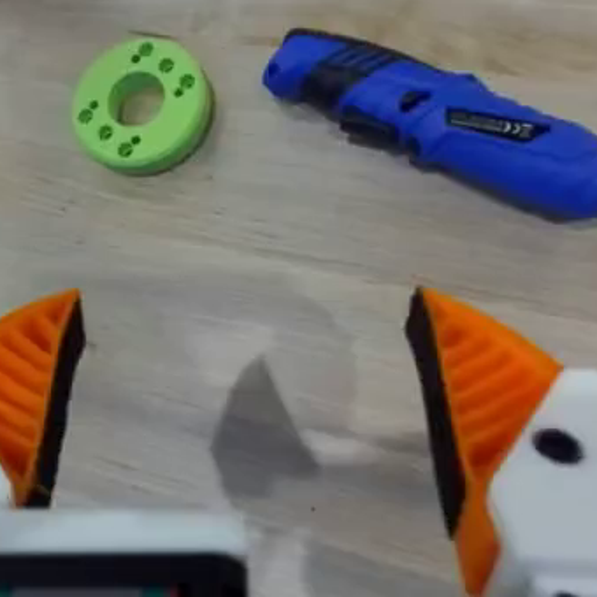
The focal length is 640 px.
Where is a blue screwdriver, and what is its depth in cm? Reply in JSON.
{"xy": [415, 107], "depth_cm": 34.6}
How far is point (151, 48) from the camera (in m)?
0.416
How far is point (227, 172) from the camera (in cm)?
40.3
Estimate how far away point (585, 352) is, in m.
0.339
